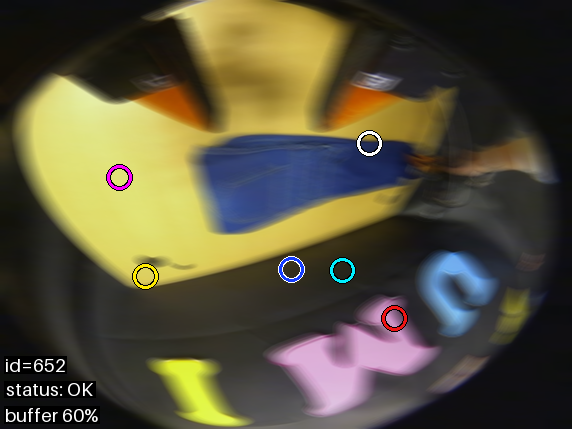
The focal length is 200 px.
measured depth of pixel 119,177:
21 cm
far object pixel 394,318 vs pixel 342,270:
Pixel 342,270
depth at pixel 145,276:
40 cm
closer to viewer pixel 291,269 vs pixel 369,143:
Pixel 369,143
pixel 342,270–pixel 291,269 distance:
16 cm
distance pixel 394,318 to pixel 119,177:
71 cm
